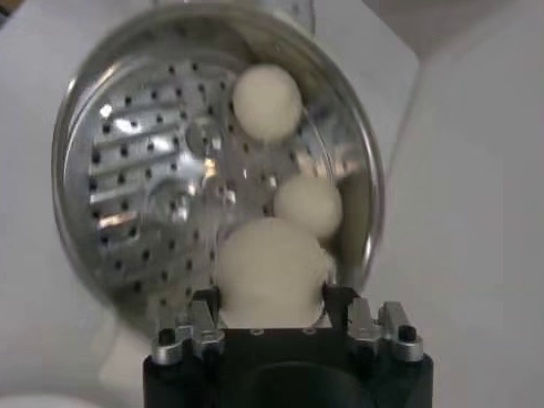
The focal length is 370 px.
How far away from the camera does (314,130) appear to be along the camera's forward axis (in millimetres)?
414

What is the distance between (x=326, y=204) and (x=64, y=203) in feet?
0.774

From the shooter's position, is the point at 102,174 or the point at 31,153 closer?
the point at 102,174

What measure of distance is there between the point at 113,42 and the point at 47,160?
22.9 cm

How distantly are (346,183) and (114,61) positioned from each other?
0.842ft

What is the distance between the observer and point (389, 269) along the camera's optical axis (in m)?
0.584

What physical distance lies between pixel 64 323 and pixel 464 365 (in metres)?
0.466

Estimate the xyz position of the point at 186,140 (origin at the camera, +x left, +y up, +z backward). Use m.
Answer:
(0.083, 0.062, -0.352)

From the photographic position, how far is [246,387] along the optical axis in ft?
0.420

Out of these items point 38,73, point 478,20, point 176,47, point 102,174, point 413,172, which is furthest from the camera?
point 478,20

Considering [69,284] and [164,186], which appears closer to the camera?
[164,186]

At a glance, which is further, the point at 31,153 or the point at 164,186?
the point at 31,153

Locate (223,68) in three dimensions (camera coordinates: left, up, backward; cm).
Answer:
(5.1, 14.1, -38.1)

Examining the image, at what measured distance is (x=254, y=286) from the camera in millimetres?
226

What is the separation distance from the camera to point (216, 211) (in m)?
0.360

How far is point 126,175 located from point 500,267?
0.447 m

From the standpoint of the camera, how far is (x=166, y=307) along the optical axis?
12.88 inches

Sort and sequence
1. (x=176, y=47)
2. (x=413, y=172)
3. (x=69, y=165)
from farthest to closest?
(x=413, y=172)
(x=176, y=47)
(x=69, y=165)

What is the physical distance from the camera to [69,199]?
276mm

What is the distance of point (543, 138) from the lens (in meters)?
0.506

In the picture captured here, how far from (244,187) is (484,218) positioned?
1.144 ft

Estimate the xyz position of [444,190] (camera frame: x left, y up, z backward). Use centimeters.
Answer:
(-27.1, 2.1, -58.5)

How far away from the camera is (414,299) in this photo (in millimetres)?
521
